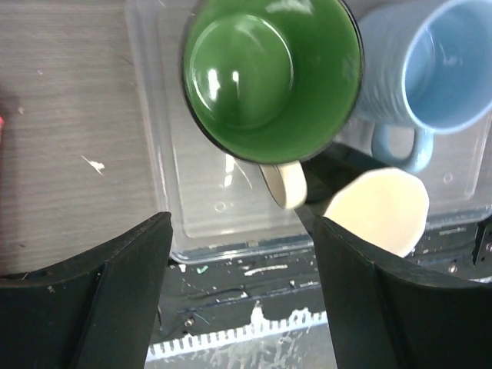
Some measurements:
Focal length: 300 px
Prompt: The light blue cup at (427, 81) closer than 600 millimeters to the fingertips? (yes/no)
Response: Yes

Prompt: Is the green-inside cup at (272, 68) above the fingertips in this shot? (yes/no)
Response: Yes

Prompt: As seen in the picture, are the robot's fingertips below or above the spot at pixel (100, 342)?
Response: Above

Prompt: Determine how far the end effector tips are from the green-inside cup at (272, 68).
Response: About 15.3 centimeters

